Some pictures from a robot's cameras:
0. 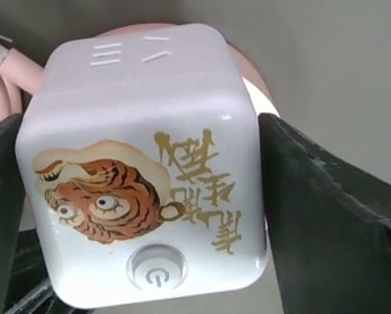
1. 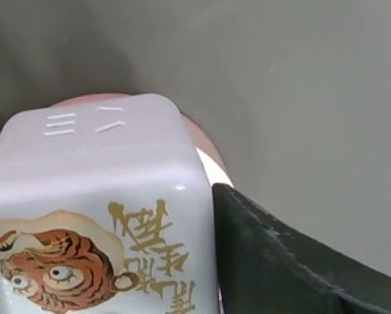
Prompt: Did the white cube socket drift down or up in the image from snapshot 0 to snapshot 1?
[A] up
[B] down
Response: B

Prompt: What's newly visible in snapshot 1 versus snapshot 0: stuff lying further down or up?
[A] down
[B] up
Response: B

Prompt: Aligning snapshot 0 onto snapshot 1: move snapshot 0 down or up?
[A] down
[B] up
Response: A

